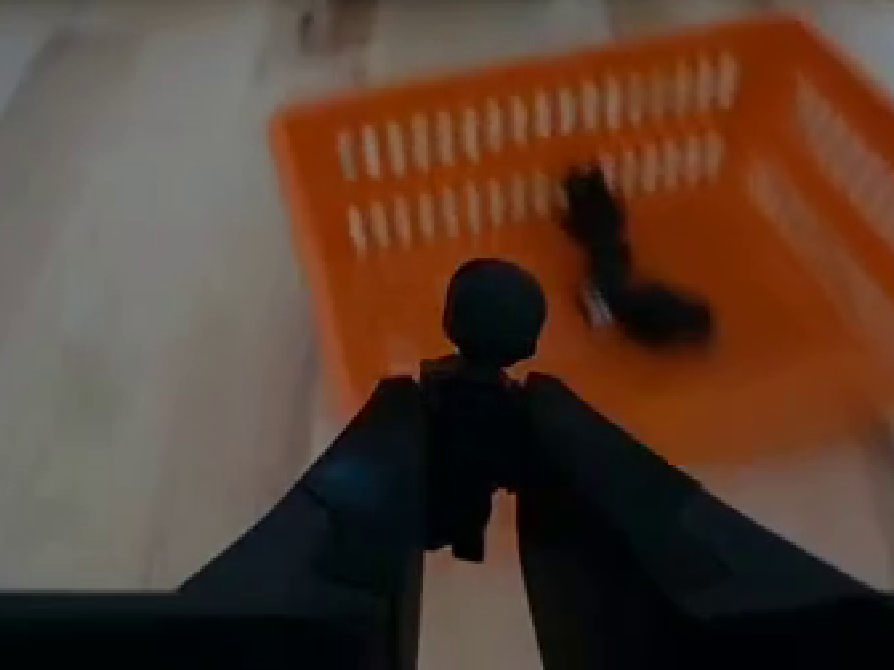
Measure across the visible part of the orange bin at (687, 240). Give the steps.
Real span: about 11.2 cm
Edges: (643, 39), (722, 460)
Apparent span = sqrt((722 - 643)^2 + (460 - 39)^2) = 428 px
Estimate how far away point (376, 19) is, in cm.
35.4
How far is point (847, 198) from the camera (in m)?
0.231
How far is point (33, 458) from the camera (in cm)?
22.5
